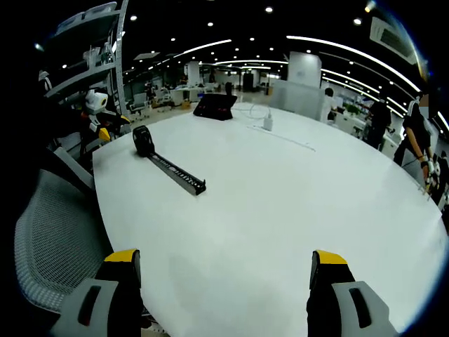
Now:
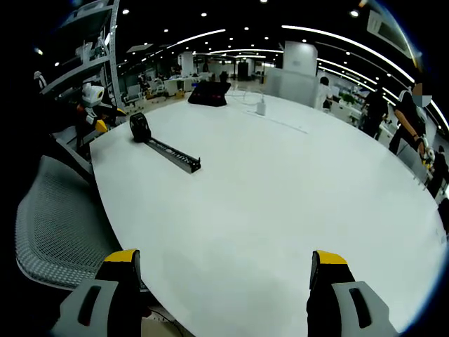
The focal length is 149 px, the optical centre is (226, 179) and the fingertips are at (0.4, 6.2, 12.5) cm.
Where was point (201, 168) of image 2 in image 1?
[206, 191]
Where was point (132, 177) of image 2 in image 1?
[134, 195]
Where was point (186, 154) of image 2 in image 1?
[191, 175]
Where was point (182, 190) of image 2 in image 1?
[185, 211]
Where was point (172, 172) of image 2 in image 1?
[176, 192]
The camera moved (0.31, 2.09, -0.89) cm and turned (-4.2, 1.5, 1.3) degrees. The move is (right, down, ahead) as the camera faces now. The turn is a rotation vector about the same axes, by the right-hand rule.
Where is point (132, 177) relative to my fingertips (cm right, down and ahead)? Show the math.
Same point in image 1: (134, 195)
Lens distortion: too large to triangulate
Depth by eye: about 26.9 cm
Right of the camera: about -19.9 cm
Down from the camera: about -0.3 cm
From the fingertips = (right, down, depth) - fingertips = (-19.9, -0.3, 26.9) - (0.4, 6.2, 12.5) = (-20.3, -6.5, 14.4) cm
Would closing now pinch that exact spot? no
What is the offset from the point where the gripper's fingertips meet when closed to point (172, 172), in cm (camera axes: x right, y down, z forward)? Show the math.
Same point in image 1: (176, 192)
Lens distortion: too large to triangulate
Depth by eye: about 28.1 cm
Right of the camera: about -10.6 cm
Down from the camera: about -1.3 cm
From the fingertips = (right, down, depth) - fingertips = (-10.6, -1.3, 28.1) - (0.4, 6.2, 12.5) = (-11.0, -7.5, 15.6) cm
Would closing now pinch that exact spot? no
